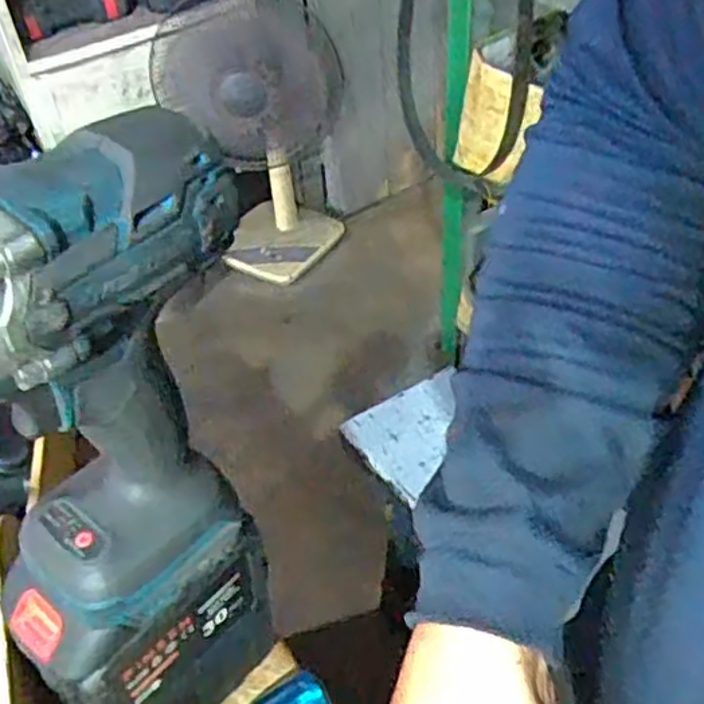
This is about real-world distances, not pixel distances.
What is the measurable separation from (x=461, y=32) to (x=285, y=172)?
94.0 centimetres

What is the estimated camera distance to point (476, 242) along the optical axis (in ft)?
4.145

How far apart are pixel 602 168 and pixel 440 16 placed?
1.677 metres

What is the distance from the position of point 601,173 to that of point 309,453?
4.606 ft

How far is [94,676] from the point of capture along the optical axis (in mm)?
336

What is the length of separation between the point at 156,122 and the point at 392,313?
172.4cm

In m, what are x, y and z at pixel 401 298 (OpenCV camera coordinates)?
(0.127, -0.137, 2.016)

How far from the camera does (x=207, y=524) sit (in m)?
0.357

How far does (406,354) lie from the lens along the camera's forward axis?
1.928m

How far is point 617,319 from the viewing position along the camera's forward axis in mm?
303

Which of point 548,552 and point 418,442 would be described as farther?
point 418,442

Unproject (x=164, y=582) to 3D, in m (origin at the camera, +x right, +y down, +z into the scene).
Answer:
(-0.084, 0.103, 0.346)

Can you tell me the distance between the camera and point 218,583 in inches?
15.02

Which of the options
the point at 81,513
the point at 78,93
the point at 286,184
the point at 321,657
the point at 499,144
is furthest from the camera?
the point at 286,184

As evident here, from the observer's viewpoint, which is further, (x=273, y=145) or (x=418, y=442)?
(x=273, y=145)

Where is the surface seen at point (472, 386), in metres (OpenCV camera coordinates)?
(0.048, 0.014, 0.311)

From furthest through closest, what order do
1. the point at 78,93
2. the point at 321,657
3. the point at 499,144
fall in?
the point at 78,93, the point at 321,657, the point at 499,144

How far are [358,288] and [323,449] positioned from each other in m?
0.528

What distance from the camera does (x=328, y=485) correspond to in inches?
63.61

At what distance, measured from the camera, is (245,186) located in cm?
192.5

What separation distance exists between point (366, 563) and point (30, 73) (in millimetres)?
1289

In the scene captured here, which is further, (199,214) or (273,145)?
(273,145)

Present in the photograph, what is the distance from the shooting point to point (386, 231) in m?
2.112
